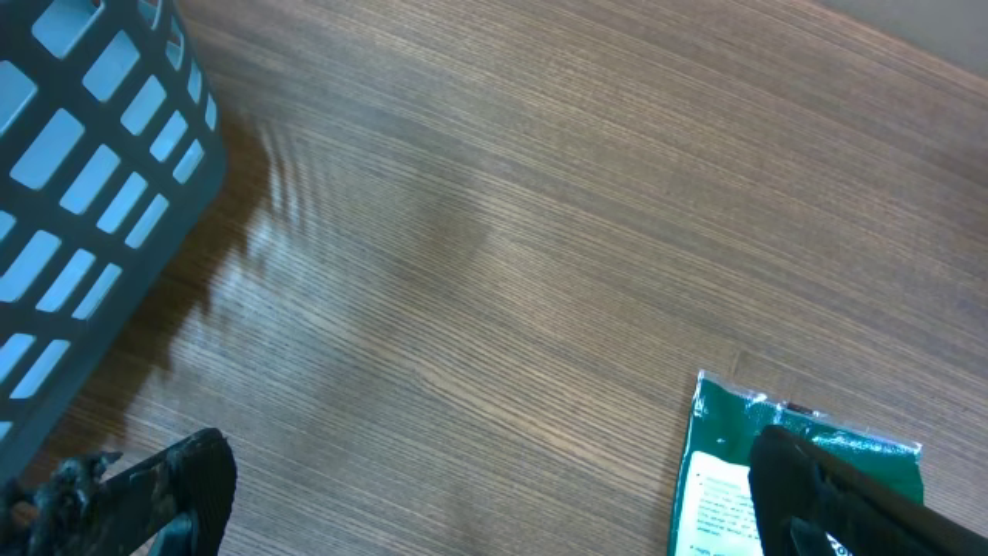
**Rotating the image by a full turn, which half holds the green packet at 712,530, right or left?**
right

**Left or right: which direction should I push the basket at 111,145 to widen its gap from the photo's centre line?**
left

